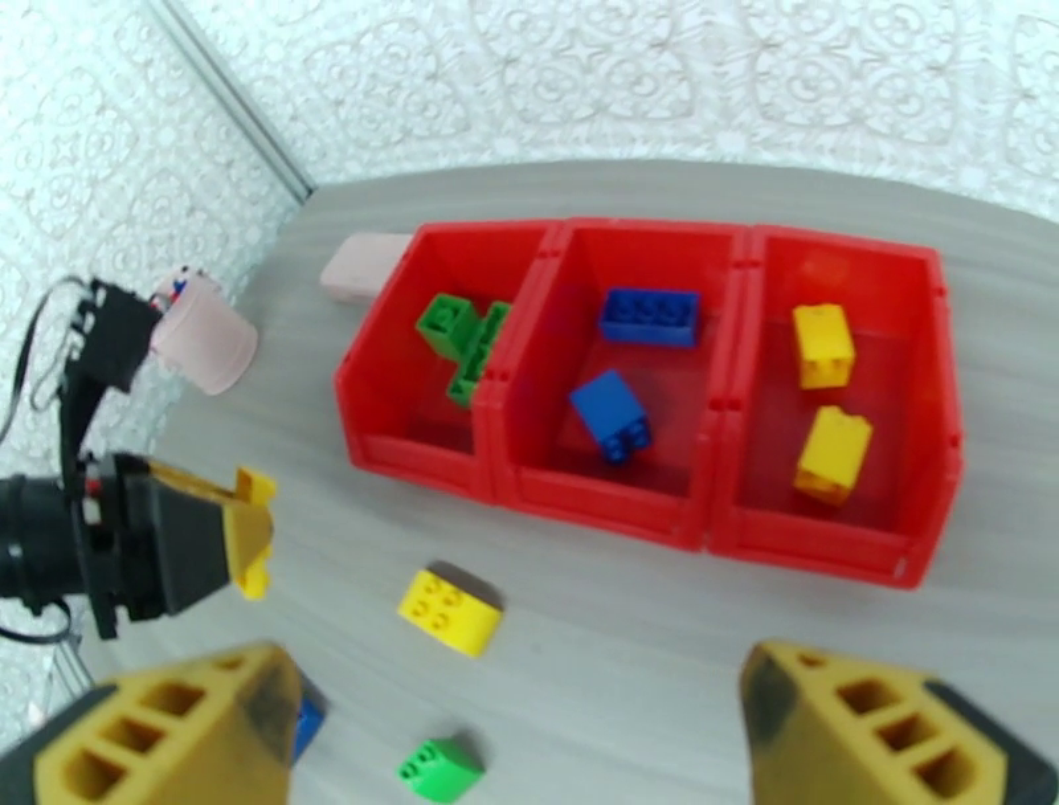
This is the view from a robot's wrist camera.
Image-space vertical direction needed to move the small green square plastic brick at (446, 322) onto the yellow lego at (436, 605): up or down? down
I need the small green square plastic brick at (446, 322) at the blue lego at (608, 407). Do I move it left or right in the picture? right
Measured from the yellow lego at (436, 605), is the blue lego at (608, 407) up or down in the camera frame? up
Hey, quick question: would the blue lego at (608, 407) be narrow enough for the gripper if the fingers open to 4.6 cm? Return a boolean. true
Relative to the blue lego at (608, 407), tell me if the yellow lego at (436, 605) is right or left in the image. left
